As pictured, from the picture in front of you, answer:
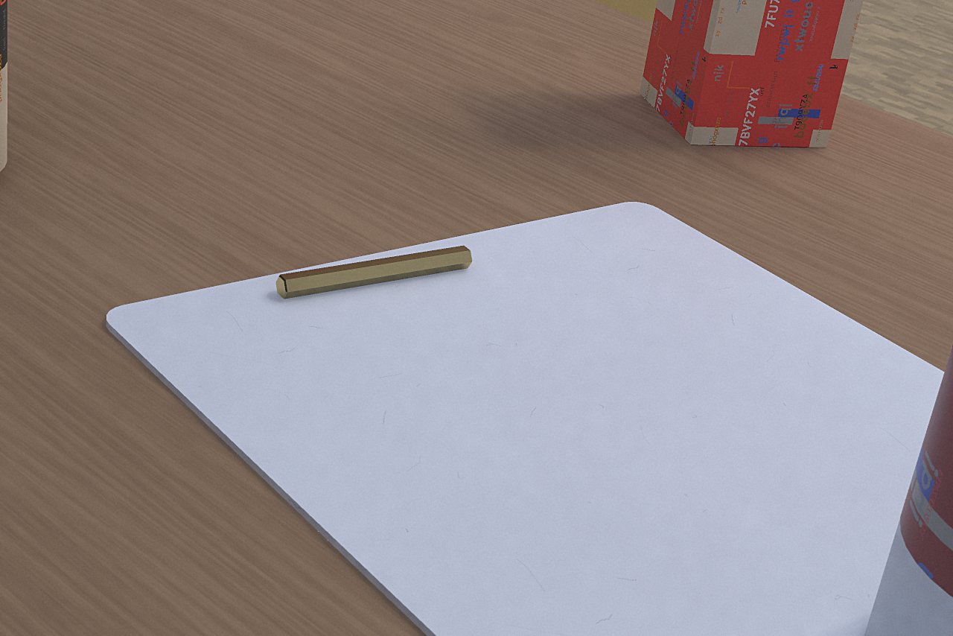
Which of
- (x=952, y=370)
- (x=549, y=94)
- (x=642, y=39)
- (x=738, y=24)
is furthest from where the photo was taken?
(x=642, y=39)

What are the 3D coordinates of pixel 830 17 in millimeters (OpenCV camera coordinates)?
(164, -139, 754)

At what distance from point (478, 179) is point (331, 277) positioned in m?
0.139

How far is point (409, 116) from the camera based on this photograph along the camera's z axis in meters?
0.751

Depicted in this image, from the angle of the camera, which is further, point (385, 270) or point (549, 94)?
point (549, 94)

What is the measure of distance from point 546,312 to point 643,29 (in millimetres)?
381

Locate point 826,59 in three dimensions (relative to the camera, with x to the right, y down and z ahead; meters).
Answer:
(0.164, -0.122, 0.764)

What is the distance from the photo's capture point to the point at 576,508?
477mm

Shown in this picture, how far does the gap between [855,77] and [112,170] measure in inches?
138.22

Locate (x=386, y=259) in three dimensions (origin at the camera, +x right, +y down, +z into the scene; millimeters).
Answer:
(-33, -21, 590)

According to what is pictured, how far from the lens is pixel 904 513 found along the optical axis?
0.415 m

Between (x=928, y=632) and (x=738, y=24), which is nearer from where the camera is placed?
(x=928, y=632)

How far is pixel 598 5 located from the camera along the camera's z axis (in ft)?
3.133

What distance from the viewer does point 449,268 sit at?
0.604m

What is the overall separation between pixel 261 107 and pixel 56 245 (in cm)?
17.3

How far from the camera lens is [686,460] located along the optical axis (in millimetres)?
509

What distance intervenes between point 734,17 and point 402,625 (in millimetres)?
408

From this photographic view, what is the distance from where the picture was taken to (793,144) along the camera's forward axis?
78.2 cm

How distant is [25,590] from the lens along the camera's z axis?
1.359ft

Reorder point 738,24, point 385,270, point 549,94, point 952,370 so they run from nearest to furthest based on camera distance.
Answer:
point 952,370
point 385,270
point 738,24
point 549,94

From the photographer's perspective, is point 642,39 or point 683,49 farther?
point 642,39

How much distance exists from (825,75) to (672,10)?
79 millimetres

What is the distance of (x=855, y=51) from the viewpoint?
163.74 inches
